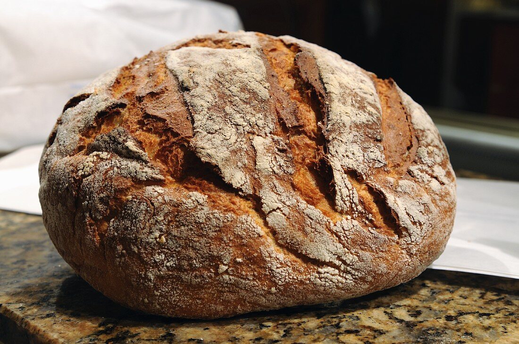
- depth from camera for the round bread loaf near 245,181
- About 46.9 cm
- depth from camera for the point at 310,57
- About 53.7 cm
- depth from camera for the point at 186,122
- About 48.5 cm
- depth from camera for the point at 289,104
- About 50.4 cm
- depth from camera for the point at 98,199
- About 47.5 cm
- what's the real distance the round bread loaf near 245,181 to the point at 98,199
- About 8.5 cm
